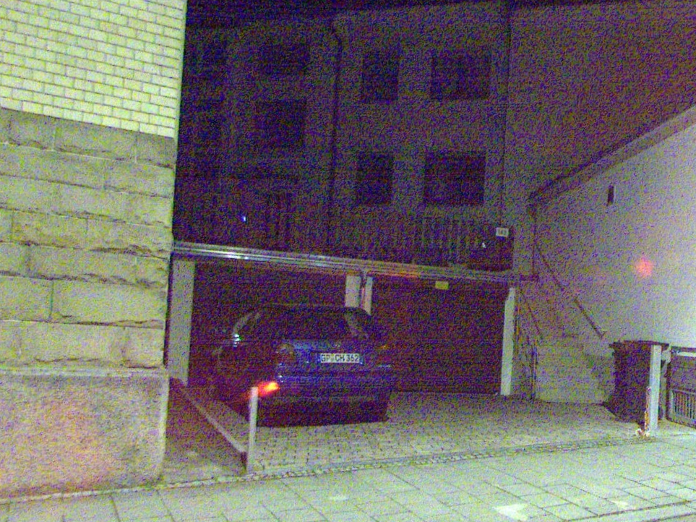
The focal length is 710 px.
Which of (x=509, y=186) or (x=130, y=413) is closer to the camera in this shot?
(x=130, y=413)

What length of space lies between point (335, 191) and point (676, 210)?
11.5m

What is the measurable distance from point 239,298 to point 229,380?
3.32 m

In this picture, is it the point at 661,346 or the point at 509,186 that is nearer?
the point at 661,346

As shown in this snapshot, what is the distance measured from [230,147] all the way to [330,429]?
553 inches

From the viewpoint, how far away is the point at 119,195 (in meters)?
5.98

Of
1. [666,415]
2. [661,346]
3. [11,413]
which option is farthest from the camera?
[661,346]

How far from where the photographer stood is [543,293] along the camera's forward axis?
15.1m

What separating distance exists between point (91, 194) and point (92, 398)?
148 centimetres

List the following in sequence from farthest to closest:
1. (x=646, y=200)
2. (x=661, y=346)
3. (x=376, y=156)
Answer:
(x=376, y=156), (x=646, y=200), (x=661, y=346)

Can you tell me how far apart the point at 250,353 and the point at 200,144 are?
14064mm

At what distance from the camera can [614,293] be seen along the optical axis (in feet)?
37.2

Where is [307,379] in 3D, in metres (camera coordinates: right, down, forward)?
(-0.42, 1.27, 8.12)

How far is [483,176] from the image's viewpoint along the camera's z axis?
18.1 m

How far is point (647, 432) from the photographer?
24.9ft

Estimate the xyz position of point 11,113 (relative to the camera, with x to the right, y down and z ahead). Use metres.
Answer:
(-2.36, -1.00, 5.79)

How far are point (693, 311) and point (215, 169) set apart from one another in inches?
585

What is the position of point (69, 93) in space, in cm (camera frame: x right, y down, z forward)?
(-202, -119, 593)

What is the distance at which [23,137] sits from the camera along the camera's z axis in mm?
5783

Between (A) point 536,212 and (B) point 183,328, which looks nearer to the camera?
(B) point 183,328

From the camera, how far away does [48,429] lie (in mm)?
5633

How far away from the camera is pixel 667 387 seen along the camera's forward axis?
29.7 feet

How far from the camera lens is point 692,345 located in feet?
27.2
